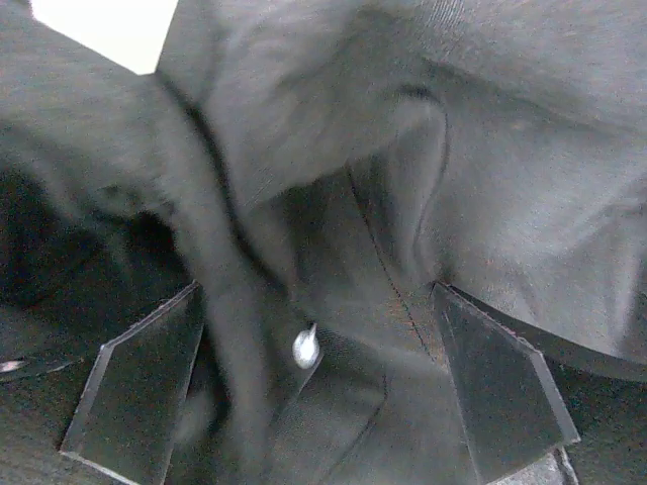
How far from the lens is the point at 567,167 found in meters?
0.135

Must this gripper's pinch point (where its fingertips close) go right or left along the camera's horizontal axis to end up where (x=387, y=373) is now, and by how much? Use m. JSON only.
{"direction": "right", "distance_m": 0.027}

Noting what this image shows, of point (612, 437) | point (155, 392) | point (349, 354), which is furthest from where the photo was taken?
point (349, 354)

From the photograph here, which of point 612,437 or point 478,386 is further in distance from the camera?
point 478,386

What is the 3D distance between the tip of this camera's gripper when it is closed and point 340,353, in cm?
2.8

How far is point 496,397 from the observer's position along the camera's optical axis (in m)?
0.101

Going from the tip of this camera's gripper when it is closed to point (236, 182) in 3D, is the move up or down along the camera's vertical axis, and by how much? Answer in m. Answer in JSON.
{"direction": "up", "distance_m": 0.043}

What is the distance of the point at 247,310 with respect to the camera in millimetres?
149

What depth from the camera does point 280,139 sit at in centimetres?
14.2

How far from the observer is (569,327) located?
142mm

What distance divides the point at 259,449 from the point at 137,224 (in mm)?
99

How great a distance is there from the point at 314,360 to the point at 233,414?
0.122 feet

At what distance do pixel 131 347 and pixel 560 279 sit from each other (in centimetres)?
14.0

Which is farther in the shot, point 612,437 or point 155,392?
point 155,392

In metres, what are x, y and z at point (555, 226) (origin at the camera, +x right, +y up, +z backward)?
(0.081, 0.007, -0.138)

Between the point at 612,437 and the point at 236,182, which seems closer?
the point at 612,437

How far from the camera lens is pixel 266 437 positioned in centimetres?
15.0

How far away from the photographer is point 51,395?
0.068 meters

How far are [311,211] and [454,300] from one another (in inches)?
2.36

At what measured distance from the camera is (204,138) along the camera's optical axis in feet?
0.470

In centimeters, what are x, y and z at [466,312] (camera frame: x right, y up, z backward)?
(4.4, -2.1, -12.2)

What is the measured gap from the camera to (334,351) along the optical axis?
0.160 m

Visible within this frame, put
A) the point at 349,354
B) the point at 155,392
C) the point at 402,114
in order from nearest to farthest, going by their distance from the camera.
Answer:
the point at 155,392
the point at 402,114
the point at 349,354

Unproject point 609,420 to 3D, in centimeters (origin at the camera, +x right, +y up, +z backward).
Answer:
(4.5, -2.8, -6.2)

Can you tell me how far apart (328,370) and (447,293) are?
0.190 feet

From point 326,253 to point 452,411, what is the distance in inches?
3.25

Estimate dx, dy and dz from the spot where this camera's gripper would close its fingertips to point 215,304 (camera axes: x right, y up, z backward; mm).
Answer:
(-38, -2, 5)
